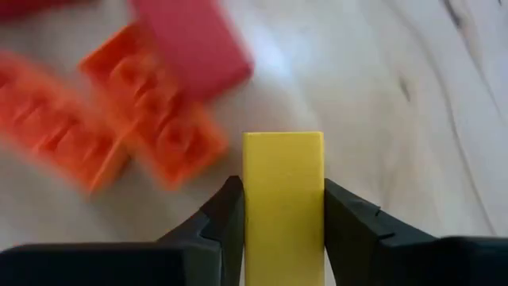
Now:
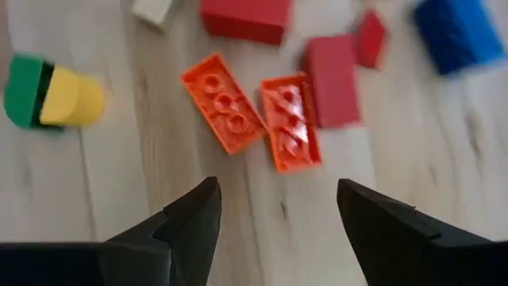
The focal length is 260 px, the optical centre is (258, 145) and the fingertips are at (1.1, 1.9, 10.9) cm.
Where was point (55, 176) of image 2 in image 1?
out of view
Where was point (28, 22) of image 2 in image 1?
out of view
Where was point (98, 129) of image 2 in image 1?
out of view
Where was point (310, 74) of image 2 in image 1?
[149, 28]
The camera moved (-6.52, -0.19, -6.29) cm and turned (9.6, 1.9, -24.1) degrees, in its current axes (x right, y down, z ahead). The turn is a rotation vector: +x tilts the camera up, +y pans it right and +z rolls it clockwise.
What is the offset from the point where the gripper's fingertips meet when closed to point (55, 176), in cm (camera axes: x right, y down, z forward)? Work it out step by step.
Same point in image 1: out of view, so can't triangulate
Estimated depth ~ 19.9 cm
Right of the camera ~ -15.8 cm
Down from the camera ~ 2.4 cm
From the fingertips = (right, down, depth) - fingertips = (-15.8, 2.4, 19.9) - (1.1, 1.9, 10.9) = (-16.9, 0.5, 9.0) cm
Would closing now pinch that exact spot? no
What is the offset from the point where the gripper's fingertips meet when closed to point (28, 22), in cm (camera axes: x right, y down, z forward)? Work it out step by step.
Same point in image 1: out of view, so can't triangulate
Estimated depth ~ 20.0 cm
Right of the camera ~ -18.0 cm
Down from the camera ~ -9.6 cm
From the fingertips = (right, down, depth) - fingertips = (-18.0, -9.6, 20.0) - (1.1, 1.9, 10.9) = (-19.1, -11.5, 9.1) cm
Would closing now pinch that exact spot? no
